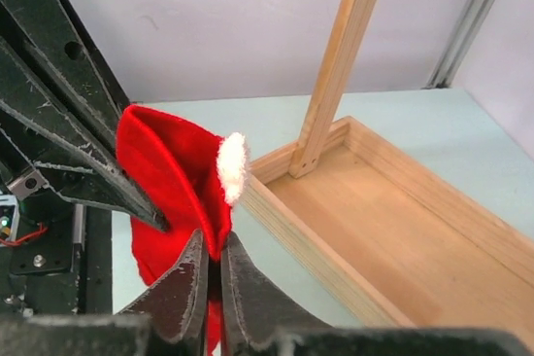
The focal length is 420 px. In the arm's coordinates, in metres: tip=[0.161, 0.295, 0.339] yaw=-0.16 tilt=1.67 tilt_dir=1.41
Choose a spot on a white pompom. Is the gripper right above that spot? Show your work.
White pompom: pixel (234, 151)
Where the gripper would land: (214, 238)
Gap right in the picture ≈ 0.004 m
Gap up in the picture ≈ 0.011 m
Picture right, in the arm's axes = (cos(yaw), sin(yaw)) = (cos(-0.16), sin(-0.16)) = (0.987, -0.159)
Picture up, in the arm's axes = (-sin(yaw), cos(yaw)) = (0.159, 0.987)
Move = gap right × picture right + gap up × picture up = 0.004 × (0.987, -0.159) + 0.011 × (0.159, 0.987) = (0.006, 0.010) m
New position = tip + move = (0.161, 0.295) + (0.006, 0.010) = (0.167, 0.305) m
Length of the move = √(0.006² + 0.010²) = 0.012 m
Lined up (within 0.02 m)? 0.012 < 0.02, so yes
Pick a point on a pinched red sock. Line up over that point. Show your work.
Pinched red sock: pixel (185, 163)
Where the gripper would land: (214, 238)
Gap right in the picture ≈ -0.011 m
Gap up in the picture ≈ 0.017 m
Picture right, in the arm's axes = (cos(yaw), sin(yaw)) = (cos(-0.16), sin(-0.16)) = (0.987, -0.159)
Picture up, in the arm's axes = (-sin(yaw), cos(yaw)) = (0.159, 0.987)
Move = gap right × picture right + gap up × picture up = -0.011 × (0.987, -0.159) + 0.017 × (0.159, 0.987) = (-0.008, 0.019) m
New position = tip + move = (0.161, 0.295) + (-0.008, 0.019) = (0.153, 0.314) m
Length of the move = √((-0.008)² + 0.019²) = 0.021 m
Lined up before the move (within 0.02 m)? 0.021 ≥ 0.02, so no
